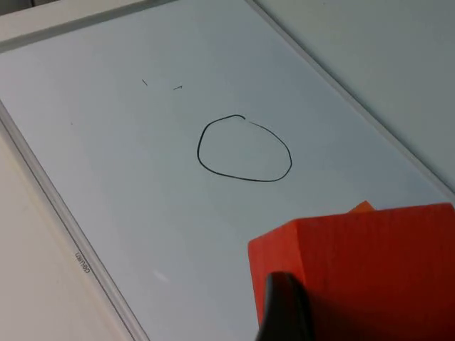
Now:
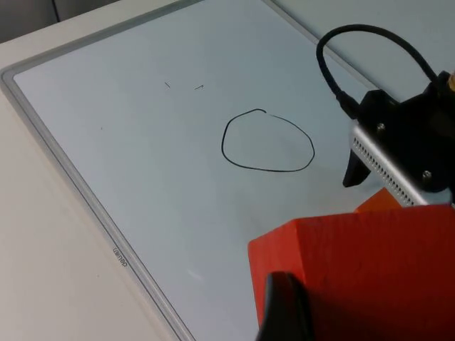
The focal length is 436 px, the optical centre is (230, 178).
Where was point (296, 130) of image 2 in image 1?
[274, 139]
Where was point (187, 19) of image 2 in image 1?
[169, 16]
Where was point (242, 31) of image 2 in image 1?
[225, 33]
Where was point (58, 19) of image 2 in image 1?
[32, 3]
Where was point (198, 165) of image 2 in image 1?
[172, 169]
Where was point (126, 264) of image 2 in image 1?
[89, 270]
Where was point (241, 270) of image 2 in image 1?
[210, 282]
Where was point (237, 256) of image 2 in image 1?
[207, 267]
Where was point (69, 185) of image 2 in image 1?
[32, 182]
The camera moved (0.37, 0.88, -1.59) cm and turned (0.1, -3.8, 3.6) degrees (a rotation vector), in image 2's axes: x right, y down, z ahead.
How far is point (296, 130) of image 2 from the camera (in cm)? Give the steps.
Same point in image 1: (274, 139)
Lens distortion: small
Without the rotation = (274, 139) rotated by (-0.1, 3.8, -3.6) degrees = (301, 136)
Parallax in y = 136 - 130 = 6 px, too small to triangulate
Depth ≈ 52.3 cm
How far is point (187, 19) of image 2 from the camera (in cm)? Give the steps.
Same point in image 1: (169, 16)
Lens distortion: small
Without the rotation = (169, 16) rotated by (-0.1, 3.8, -3.6) degrees = (188, 21)
Parallax in y = 21 - 19 = 2 px, too small to triangulate
Depth ≈ 62.1 cm
